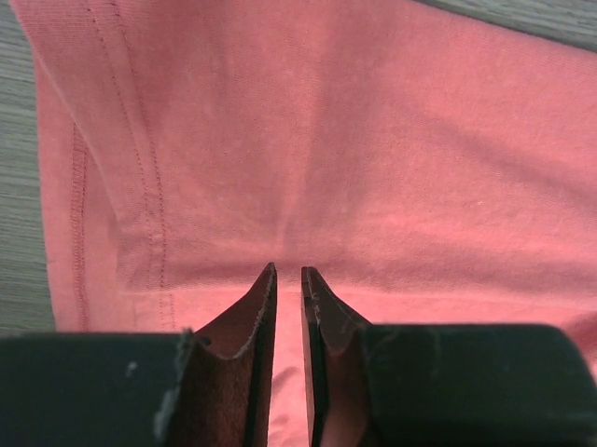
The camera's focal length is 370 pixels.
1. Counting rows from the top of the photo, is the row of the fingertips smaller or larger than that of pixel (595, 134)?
The row number is larger for the fingertips.
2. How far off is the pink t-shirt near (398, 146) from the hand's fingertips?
The pink t-shirt near (398, 146) is 0.066 metres away.
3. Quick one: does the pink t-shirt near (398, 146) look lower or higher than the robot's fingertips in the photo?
The pink t-shirt near (398, 146) is higher in the photo.
